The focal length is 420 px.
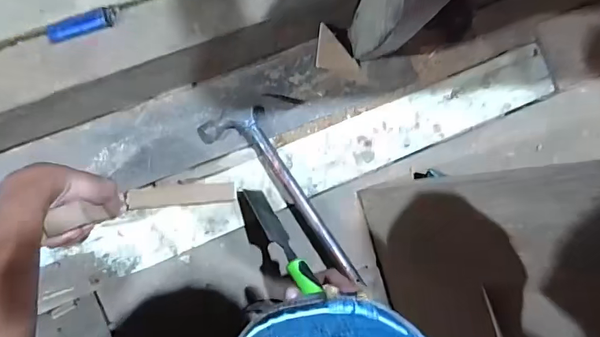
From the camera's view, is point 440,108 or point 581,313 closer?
point 581,313

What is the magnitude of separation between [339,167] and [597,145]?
453mm

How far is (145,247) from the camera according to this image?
1.995ft

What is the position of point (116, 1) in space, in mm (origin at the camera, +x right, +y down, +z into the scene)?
(-212, -193, 491)

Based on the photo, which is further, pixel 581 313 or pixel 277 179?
pixel 277 179

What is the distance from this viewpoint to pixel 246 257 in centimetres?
63.1

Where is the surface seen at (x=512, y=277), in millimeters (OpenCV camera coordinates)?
(215, 110, 431)

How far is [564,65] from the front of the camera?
709 millimetres

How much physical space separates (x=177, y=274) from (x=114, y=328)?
0.384 feet

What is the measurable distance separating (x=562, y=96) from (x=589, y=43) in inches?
3.87

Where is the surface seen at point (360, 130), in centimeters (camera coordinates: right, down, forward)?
(9.4, -5.8, 65.4)

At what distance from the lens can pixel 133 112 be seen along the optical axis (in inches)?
23.95

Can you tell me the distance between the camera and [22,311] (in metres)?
0.335

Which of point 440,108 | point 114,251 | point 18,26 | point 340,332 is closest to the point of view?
point 340,332

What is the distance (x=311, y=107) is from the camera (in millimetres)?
649

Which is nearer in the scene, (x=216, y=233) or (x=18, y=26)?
(x=18, y=26)

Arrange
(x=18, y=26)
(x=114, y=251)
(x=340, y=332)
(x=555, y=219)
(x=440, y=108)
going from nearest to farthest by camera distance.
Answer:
(x=340, y=332) → (x=555, y=219) → (x=18, y=26) → (x=114, y=251) → (x=440, y=108)

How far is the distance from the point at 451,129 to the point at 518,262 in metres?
0.305

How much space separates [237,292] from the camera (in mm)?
630

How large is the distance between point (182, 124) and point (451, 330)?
0.462 meters

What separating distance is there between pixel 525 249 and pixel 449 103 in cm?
33.8

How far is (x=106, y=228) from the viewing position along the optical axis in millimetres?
599

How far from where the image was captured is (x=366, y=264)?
65.2cm
